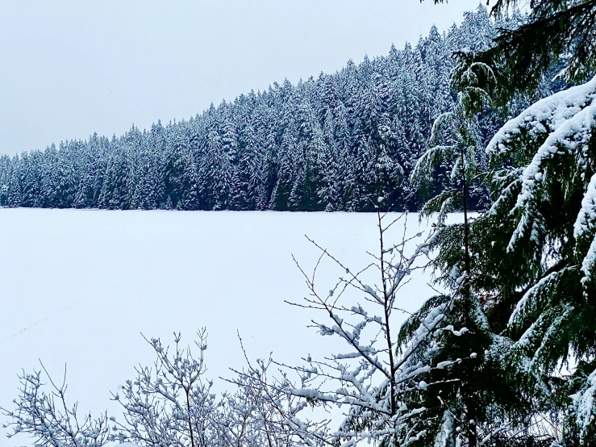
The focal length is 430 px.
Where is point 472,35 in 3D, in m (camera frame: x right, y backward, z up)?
(14.25, -34.97, 15.34)

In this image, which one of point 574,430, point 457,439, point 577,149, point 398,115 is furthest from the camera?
point 398,115

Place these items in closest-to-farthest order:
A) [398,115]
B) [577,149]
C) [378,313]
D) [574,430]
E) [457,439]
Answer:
[577,149], [574,430], [457,439], [378,313], [398,115]

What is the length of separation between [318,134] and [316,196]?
5.65 metres

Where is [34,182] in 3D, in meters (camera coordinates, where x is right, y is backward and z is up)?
(-38.12, -61.78, 5.89)

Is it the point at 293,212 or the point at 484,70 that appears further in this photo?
the point at 293,212

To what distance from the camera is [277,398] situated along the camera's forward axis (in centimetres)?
402

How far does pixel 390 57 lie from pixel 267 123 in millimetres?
14207

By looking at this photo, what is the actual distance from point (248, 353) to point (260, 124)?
124ft

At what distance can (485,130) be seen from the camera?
30812mm

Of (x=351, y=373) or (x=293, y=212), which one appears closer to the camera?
(x=351, y=373)

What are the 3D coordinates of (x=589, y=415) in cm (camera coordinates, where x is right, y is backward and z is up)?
(110, -161, -73)

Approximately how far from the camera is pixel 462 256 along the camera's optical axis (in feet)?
9.41

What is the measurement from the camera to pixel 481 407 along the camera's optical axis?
257 cm

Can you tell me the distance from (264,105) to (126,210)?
1937 cm

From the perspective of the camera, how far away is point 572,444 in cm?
217

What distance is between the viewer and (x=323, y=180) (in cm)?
3662

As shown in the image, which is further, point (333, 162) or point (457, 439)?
point (333, 162)

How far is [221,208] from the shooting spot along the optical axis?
43.9m

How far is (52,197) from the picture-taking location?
58.9 meters

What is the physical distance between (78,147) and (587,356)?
74.9m

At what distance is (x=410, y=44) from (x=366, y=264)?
3259cm

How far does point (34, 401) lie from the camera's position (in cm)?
405
